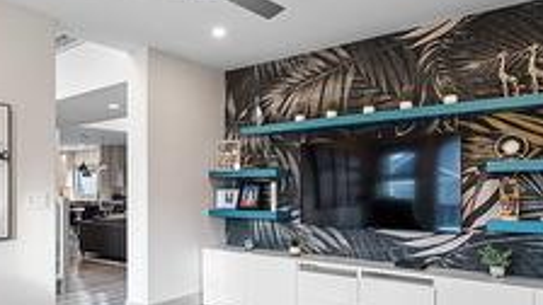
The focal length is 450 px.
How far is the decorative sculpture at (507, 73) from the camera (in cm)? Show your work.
Edge pixels: (502, 50), (512, 96)
True size ≈ 34.6 cm
Apparent size = sqrt((512 - 502)^2 + (96 - 50)^2) = 47 px
Depth = focal length * true size / apparent size = 450 * 34.6 / 47 = 331.3 cm
